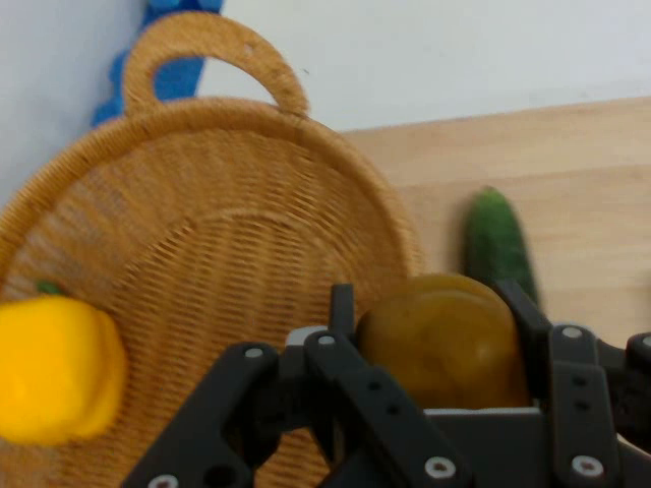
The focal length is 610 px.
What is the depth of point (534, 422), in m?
0.114
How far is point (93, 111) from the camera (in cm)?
56.1
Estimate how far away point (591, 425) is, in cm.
10.3
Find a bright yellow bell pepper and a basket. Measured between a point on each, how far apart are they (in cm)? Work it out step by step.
Bright yellow bell pepper: at (56, 370), depth: about 31.3 cm
Basket: at (204, 214), depth: about 39.5 cm
Gap across the image: about 10.2 cm
Depth gap = 39.5 - 31.3 = 8.2 cm
Distance = sqrt(gap across the image^2 + depth gap^2) = sqrt(10.2^2 + 8.2^2) = 13.1 cm
